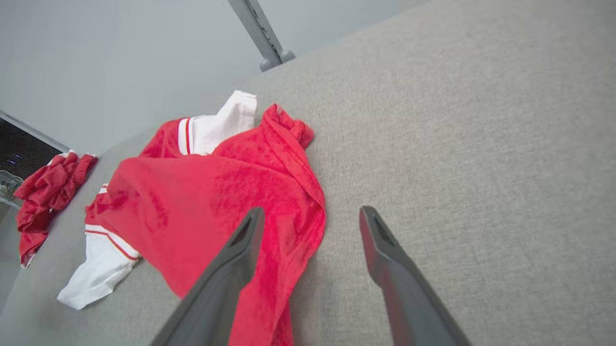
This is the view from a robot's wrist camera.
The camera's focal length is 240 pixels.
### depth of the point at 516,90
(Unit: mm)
Depth: 198 millimeters.

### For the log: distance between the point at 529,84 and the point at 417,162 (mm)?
Straight line: 119 millimeters.

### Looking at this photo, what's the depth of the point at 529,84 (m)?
About 0.196 meters.

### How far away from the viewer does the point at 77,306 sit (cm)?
28.8 centimeters, roughly.

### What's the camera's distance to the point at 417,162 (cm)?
Estimated at 20.3 centimeters.

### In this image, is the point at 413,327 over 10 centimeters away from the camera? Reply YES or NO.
NO.

